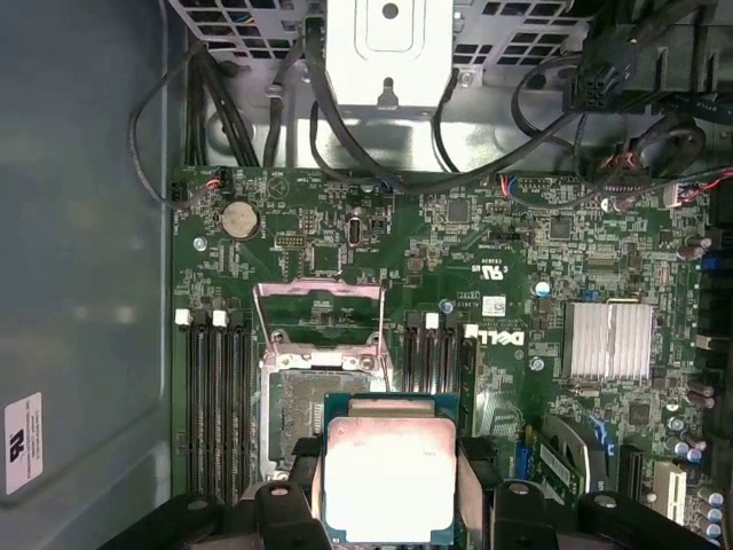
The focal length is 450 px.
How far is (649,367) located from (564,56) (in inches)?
7.15

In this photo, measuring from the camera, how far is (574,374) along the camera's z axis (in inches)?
9.87

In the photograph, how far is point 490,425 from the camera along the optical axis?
10.40 inches

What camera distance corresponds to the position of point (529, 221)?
10.15 inches

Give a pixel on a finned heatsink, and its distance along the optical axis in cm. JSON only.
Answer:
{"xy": [609, 340], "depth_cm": 25.0}

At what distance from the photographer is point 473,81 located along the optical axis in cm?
26.7

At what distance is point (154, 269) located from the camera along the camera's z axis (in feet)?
0.804

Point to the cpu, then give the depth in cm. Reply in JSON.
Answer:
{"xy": [389, 477], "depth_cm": 14.5}

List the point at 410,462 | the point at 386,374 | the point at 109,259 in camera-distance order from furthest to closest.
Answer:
the point at 386,374 → the point at 109,259 → the point at 410,462

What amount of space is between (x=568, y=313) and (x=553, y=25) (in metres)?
0.148

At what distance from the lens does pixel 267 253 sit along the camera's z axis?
26.1cm

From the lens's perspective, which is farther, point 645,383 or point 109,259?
point 645,383

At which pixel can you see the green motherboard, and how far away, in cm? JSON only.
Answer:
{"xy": [481, 264], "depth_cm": 26.0}

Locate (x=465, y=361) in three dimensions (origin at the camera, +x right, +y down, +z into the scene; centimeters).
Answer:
(5.5, 4.5, 25.2)

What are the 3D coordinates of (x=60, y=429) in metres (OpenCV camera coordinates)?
(-0.118, 0.057, 0.173)

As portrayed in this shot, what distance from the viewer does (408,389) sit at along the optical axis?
262mm

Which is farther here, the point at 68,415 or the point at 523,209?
the point at 523,209

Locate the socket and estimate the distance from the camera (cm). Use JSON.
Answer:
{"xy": [308, 400], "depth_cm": 26.2}

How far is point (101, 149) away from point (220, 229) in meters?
0.078

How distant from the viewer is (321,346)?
0.259 m

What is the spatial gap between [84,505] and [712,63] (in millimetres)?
319
